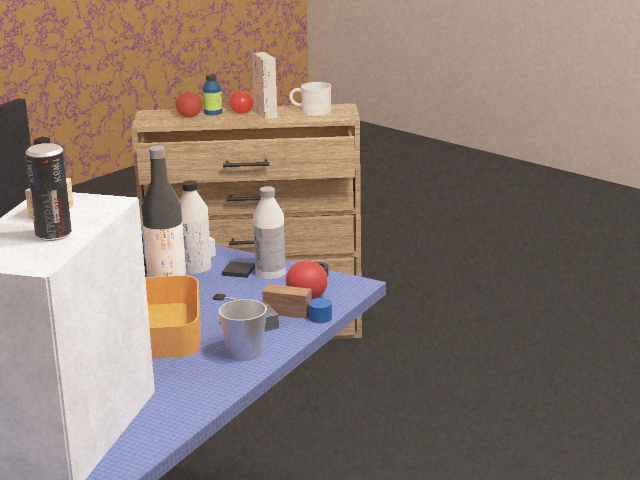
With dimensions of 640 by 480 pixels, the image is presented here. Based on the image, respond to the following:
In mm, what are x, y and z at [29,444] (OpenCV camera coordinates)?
(-421, 297, 1773)

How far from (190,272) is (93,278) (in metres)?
0.720

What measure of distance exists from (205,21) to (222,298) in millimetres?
3202

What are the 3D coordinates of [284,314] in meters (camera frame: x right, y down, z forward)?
(-0.067, 0.141, 2.315)

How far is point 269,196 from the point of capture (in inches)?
95.51

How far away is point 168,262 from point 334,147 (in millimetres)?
1124

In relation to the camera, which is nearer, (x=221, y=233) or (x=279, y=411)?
(x=279, y=411)

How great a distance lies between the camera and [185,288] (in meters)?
2.362

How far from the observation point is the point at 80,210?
1.887m

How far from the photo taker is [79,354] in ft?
5.801

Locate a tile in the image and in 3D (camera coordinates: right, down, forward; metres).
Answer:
[238,269], at (-0.167, 0.060, 2.501)

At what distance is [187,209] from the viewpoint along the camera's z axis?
8.077 feet

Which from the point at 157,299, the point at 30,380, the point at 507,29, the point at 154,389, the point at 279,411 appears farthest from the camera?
the point at 507,29

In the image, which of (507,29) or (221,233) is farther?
(507,29)

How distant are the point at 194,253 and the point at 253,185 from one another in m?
1.052

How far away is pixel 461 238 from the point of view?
14.608 ft

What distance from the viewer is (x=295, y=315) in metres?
2.309

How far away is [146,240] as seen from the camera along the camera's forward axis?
7.743ft

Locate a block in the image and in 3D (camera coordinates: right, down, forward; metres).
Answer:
(288, 300), at (-0.059, 0.114, 2.301)
